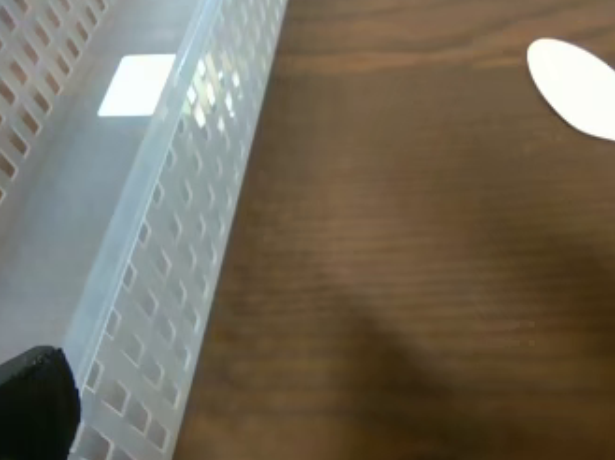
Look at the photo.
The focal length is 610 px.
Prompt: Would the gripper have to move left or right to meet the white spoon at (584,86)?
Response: Right

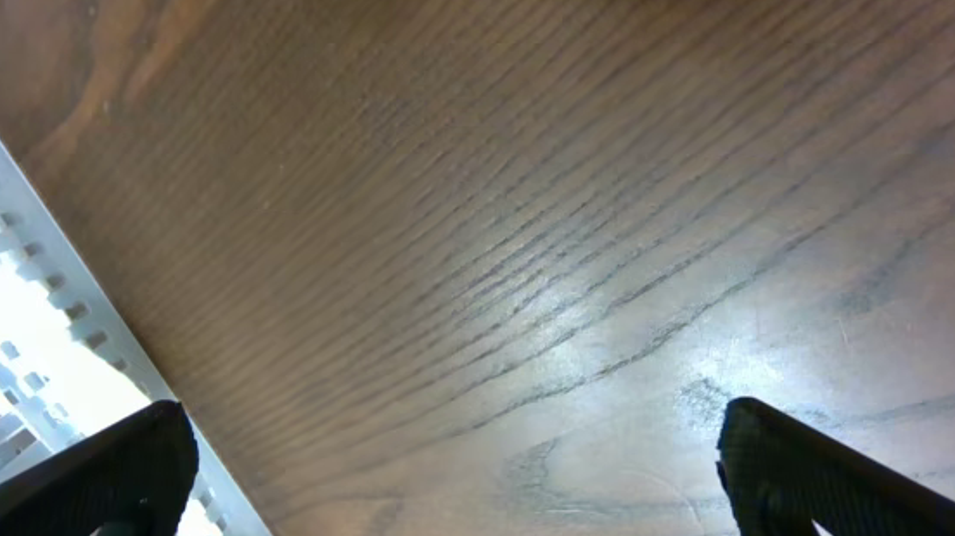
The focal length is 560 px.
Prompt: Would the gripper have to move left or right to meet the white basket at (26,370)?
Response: Left

